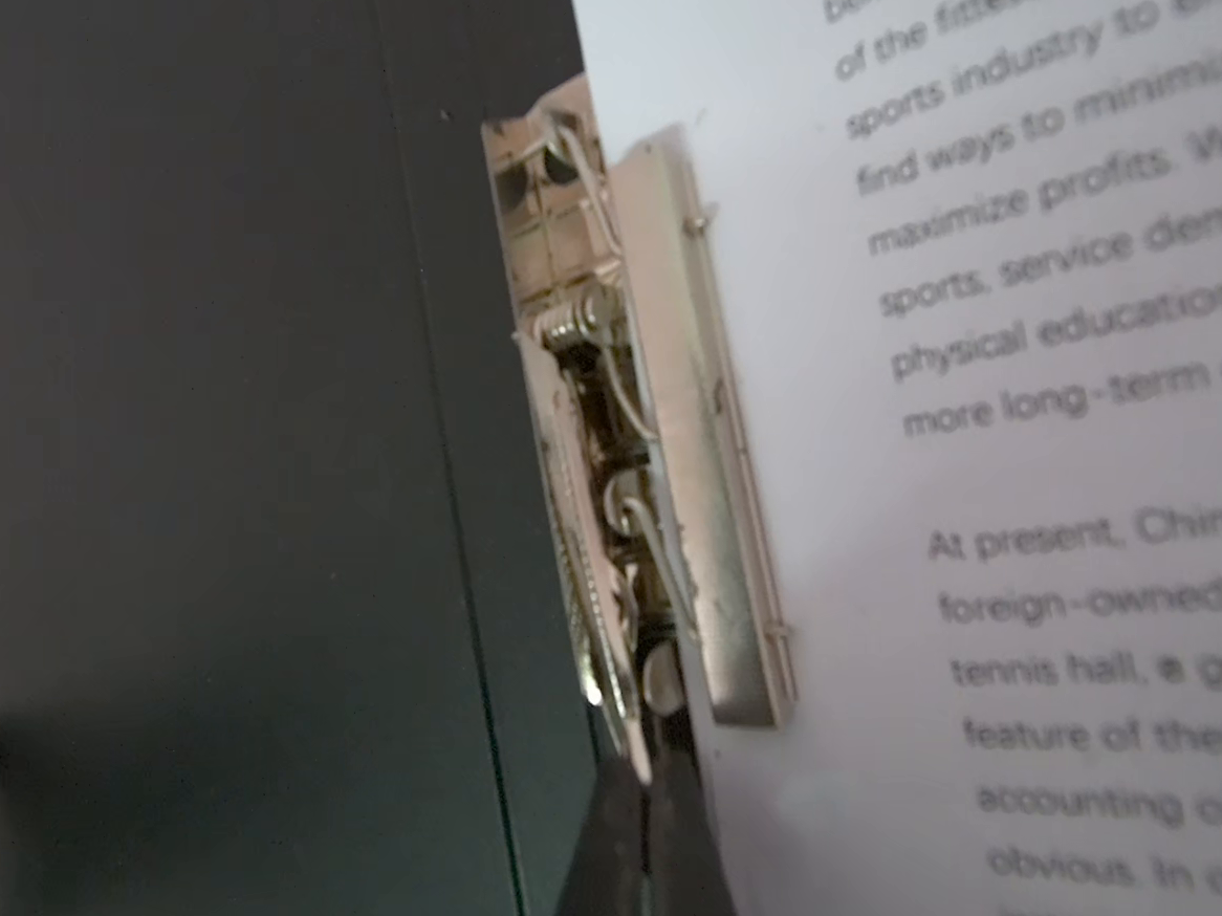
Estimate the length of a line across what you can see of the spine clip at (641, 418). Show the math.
Physical size ~ 8.4 cm
Edge pixels: (581, 77), (693, 706)
Apparent size = sqrt((693 - 581)**2 + (706 - 77)**2) = 639 px
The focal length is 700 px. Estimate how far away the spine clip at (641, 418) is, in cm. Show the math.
Distance = focal length * physical size / apparent size = 700 * 8.4 / 639 = 9.2 cm
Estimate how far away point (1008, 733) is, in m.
0.076
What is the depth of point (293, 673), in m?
0.138
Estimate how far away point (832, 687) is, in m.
0.086
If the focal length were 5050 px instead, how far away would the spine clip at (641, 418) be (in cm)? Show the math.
Distance = focal length * physical size / apparent size = 5050 * 8.4 / 639 = 66.4 cm
